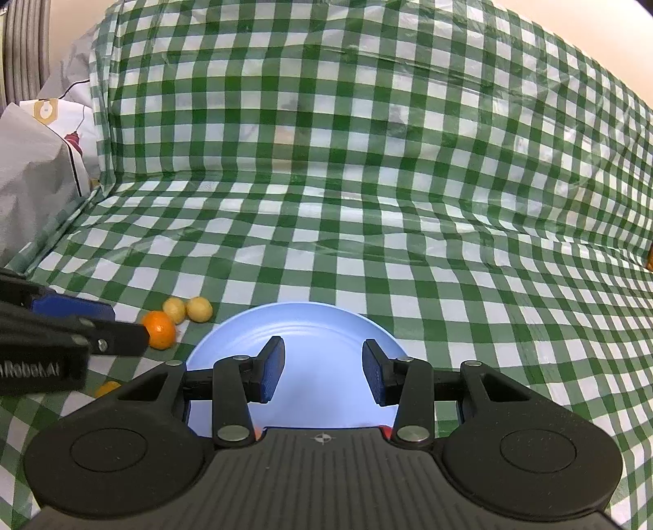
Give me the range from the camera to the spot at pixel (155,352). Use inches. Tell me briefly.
Roughly 10.0 inches from the viewpoint.
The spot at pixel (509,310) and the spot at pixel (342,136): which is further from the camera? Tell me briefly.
That would be the spot at pixel (342,136).
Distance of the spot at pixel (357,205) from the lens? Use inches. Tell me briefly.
About 18.4 inches from the camera.
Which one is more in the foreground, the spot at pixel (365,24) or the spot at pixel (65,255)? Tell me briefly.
The spot at pixel (65,255) is the nearer one.
